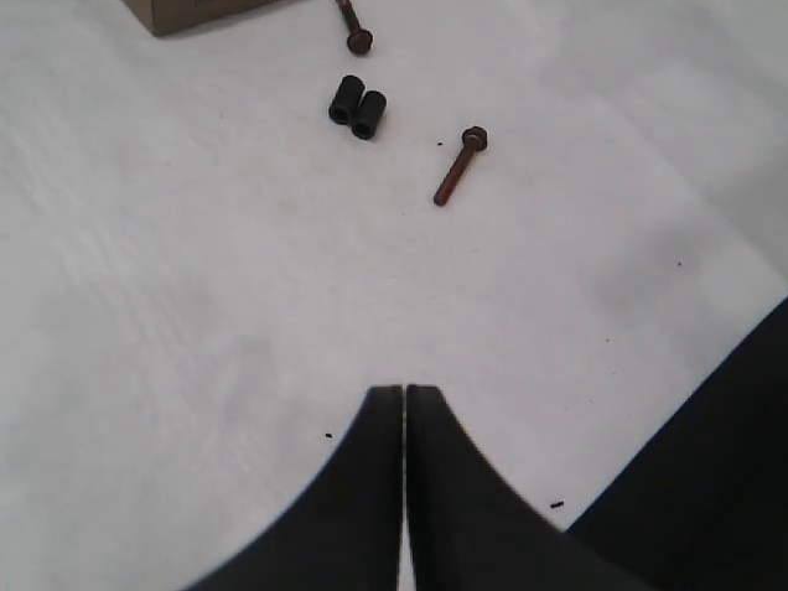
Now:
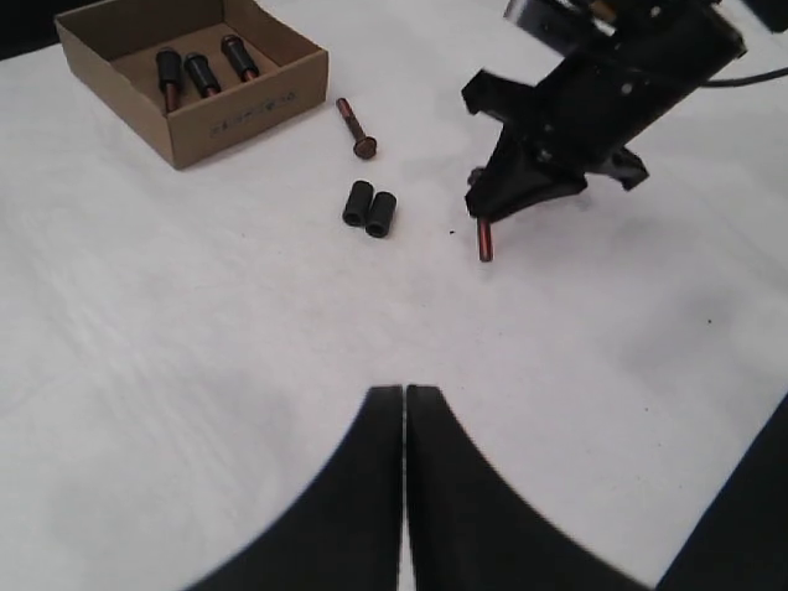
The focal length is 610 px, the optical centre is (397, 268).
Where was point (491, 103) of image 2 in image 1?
moved
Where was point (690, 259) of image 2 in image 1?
[671, 202]
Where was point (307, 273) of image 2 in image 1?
[287, 165]
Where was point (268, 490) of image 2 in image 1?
[228, 375]
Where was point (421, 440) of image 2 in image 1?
on the gripper
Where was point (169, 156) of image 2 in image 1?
[148, 20]
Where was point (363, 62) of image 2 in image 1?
out of view
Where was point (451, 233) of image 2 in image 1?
[439, 145]
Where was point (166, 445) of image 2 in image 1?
[126, 320]
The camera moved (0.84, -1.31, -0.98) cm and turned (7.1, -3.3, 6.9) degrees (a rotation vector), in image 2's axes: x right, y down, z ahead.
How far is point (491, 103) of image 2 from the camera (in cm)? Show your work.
In image 1: it moved, so can't triangulate
Depth ~ 37.1 cm
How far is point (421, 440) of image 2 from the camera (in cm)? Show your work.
In image 1: it moves with the camera, so can't triangulate
Depth ~ 9.3 cm
